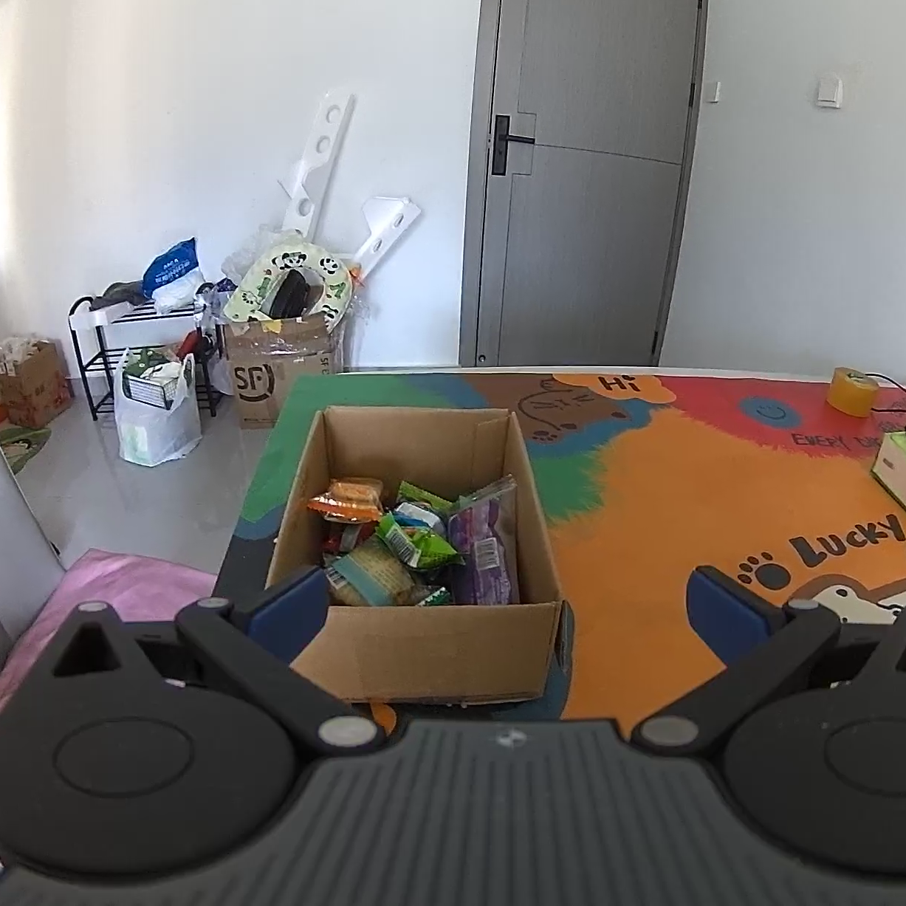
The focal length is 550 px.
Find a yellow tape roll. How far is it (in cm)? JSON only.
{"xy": [853, 390], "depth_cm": 71.1}
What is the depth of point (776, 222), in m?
1.44
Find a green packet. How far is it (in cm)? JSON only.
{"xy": [419, 547], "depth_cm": 34.4}
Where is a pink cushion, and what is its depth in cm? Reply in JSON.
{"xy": [148, 591], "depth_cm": 65.4}
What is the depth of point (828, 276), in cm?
123.6
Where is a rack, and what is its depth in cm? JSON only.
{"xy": [107, 357], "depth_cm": 184.7}
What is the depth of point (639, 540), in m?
0.46
